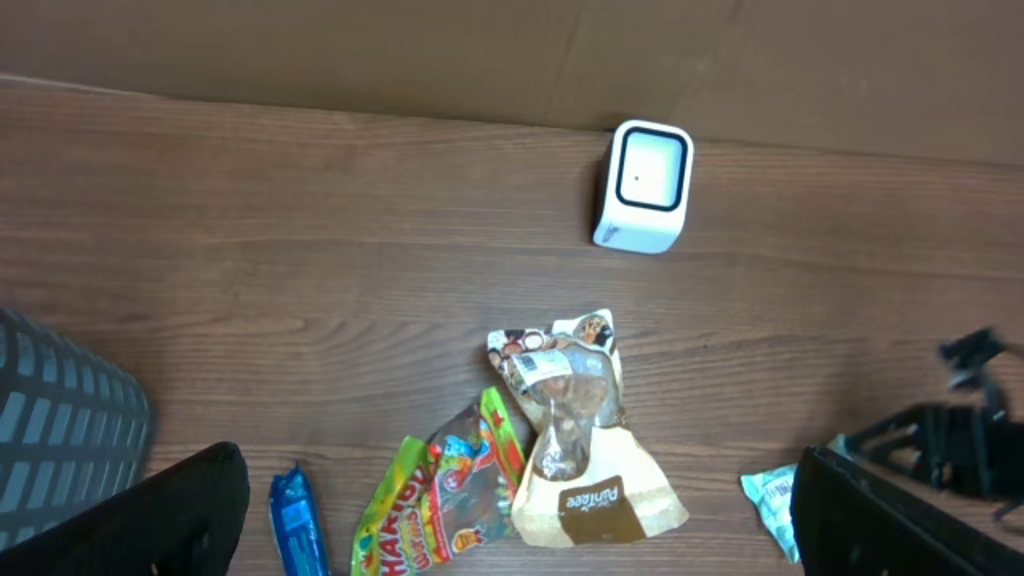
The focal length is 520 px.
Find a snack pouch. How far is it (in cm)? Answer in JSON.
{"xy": [596, 496], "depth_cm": 47.5}
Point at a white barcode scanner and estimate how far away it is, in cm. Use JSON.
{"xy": [645, 183], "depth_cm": 55.1}
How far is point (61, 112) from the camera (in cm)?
55.8
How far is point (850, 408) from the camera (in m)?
0.58
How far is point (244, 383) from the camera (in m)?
0.50
